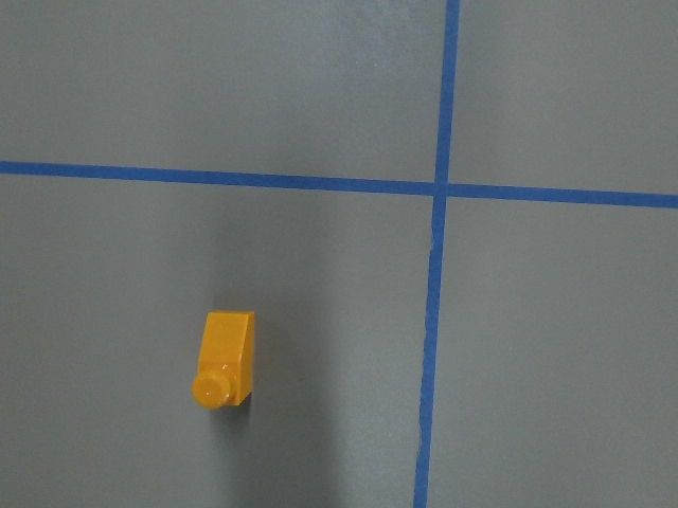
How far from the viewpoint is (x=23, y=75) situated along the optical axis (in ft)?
1.29

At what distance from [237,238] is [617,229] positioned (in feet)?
0.94

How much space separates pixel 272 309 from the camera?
38.2 centimetres

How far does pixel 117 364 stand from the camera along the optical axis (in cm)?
38.9

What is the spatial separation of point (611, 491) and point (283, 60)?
0.41 m

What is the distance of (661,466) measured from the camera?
364mm

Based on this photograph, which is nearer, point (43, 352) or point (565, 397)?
point (565, 397)

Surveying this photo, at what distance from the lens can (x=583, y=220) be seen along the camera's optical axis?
366 millimetres

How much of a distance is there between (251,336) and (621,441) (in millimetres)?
289

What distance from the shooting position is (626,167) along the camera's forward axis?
0.36m

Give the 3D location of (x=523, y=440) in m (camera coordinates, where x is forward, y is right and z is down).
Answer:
(0.370, 0.139, 0.143)

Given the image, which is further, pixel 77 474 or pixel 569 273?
pixel 77 474

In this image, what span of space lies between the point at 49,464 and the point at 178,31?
1.187ft

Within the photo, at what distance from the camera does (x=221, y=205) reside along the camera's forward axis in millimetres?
384

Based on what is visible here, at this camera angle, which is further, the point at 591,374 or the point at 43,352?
the point at 43,352

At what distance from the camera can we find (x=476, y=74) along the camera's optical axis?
37.1cm

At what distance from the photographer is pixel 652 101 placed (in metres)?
0.36

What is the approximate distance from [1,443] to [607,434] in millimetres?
477

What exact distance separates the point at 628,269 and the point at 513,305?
0.291 ft

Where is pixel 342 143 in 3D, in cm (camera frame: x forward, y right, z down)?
(37.8, 0.2, -8.4)

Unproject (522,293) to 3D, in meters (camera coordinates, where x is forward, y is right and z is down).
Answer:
(0.369, 0.138, 0.031)
